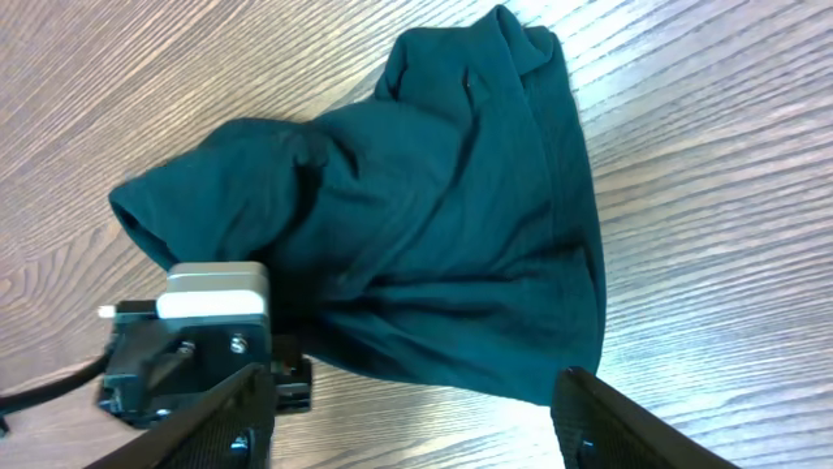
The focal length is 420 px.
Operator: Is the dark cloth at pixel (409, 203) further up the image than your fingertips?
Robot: Yes
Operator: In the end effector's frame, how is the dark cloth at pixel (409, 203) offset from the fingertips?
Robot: 0.4 centimeters left, then 2.9 centimeters down, then 19.4 centimeters forward
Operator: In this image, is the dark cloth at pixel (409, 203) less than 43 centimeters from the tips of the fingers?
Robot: Yes
